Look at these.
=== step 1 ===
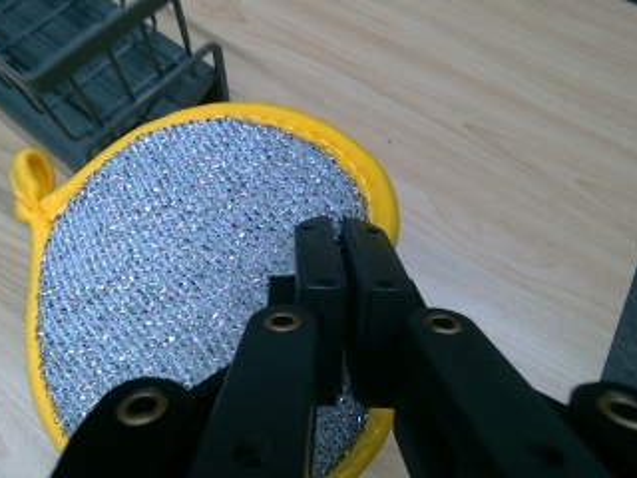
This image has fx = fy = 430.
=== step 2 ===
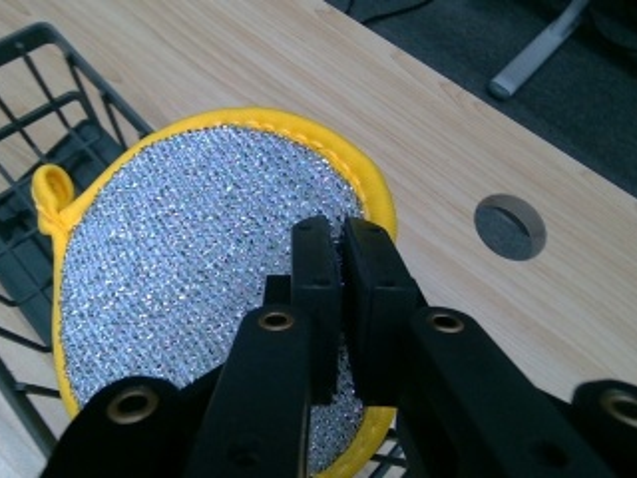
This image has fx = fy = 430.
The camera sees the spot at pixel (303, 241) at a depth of nine centimetres.
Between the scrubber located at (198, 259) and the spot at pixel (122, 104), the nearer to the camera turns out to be the scrubber located at (198, 259).
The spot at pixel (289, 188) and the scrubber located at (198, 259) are three centimetres apart.
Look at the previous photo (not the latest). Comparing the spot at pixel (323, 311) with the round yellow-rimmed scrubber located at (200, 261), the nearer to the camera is the spot at pixel (323, 311).
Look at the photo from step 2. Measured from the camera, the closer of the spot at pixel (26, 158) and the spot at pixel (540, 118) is the spot at pixel (26, 158).
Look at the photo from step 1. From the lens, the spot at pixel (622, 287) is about twenty-four centimetres away.
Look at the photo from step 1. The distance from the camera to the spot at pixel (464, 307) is twenty-four centimetres.
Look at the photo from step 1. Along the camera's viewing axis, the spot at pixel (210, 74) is twenty-four centimetres out.
